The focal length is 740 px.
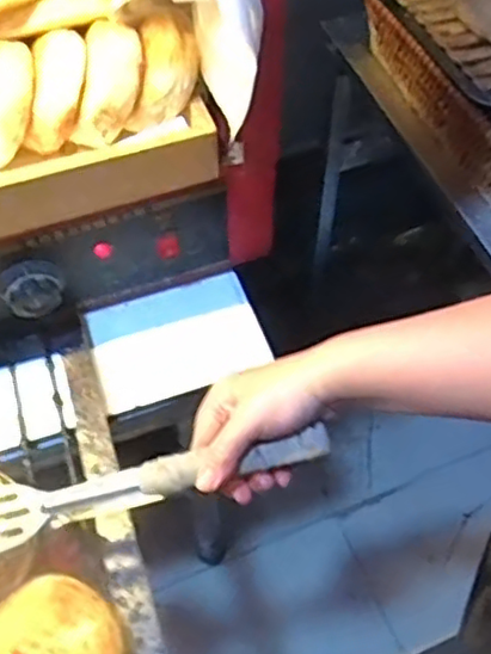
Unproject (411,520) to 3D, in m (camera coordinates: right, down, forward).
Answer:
(0.322, 0.376, 1.452)

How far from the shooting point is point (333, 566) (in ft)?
4.681

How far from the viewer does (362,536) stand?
1445mm

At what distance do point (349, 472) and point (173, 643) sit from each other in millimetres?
450

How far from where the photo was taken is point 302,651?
53.56 inches

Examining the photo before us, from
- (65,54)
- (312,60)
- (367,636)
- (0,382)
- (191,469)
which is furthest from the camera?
(367,636)

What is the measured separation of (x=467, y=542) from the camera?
144.1cm

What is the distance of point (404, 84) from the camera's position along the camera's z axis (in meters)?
0.977

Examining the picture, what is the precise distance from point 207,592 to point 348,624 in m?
0.273

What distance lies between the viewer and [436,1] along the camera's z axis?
87.0cm

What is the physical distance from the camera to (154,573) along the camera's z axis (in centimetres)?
132.4

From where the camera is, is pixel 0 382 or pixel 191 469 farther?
pixel 0 382

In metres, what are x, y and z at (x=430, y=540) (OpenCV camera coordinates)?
(0.357, 0.410, 1.445)

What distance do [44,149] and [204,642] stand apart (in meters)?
1.004

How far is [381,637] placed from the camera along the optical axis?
139.3 cm

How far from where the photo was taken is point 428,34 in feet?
2.893

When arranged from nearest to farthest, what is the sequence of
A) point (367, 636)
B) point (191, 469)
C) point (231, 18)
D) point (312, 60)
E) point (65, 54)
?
point (231, 18)
point (191, 469)
point (65, 54)
point (312, 60)
point (367, 636)

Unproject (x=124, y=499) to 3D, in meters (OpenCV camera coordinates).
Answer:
(-0.084, 0.120, 0.522)

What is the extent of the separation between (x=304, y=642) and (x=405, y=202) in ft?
3.112

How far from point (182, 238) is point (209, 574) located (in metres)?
0.871

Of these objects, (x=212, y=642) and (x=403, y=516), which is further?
(x=403, y=516)

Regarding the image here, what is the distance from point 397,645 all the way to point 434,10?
3.596ft

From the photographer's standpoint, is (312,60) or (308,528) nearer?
(312,60)
